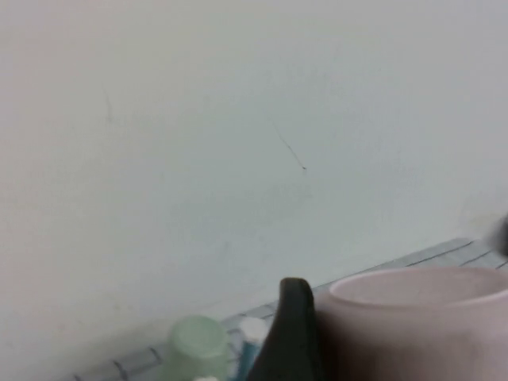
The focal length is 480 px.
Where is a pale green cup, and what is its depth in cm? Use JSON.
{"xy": [196, 351], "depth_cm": 48.0}
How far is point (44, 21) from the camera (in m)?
0.40
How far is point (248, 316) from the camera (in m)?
0.74
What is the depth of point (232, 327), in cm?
71.4
